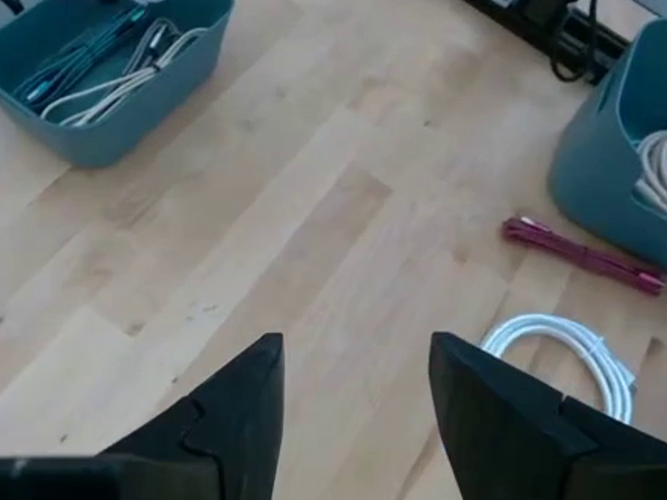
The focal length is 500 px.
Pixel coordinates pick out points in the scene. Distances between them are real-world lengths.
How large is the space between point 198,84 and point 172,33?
0.062 metres

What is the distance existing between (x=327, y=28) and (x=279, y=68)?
3.24 inches

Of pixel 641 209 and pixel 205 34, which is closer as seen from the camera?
pixel 205 34

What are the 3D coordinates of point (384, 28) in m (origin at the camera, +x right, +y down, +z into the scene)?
(0.056, -0.247, 0.567)

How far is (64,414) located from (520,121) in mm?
519

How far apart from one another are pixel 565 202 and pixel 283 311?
304mm

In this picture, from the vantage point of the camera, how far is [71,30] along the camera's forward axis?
450 mm

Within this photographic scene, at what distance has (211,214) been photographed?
1.424 feet

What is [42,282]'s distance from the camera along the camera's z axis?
380 millimetres

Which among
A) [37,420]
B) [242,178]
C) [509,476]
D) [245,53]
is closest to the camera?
[509,476]

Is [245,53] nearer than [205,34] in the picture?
No

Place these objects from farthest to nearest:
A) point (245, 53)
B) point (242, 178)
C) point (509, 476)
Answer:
point (245, 53) > point (242, 178) > point (509, 476)

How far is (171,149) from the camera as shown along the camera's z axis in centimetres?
44.9

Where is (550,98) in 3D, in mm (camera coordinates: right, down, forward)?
(245, -172, 582)

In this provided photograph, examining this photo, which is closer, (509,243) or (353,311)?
(353,311)

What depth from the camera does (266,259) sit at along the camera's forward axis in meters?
0.430

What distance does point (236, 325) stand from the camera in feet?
1.317

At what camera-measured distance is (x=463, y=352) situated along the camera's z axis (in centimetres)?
9.3

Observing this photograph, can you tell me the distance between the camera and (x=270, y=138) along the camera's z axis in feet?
1.567

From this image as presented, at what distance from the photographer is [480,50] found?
587mm

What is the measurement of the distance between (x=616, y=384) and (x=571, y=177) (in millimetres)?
194

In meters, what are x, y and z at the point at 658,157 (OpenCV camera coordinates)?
(0.312, -0.089, 0.496)

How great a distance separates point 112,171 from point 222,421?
414mm
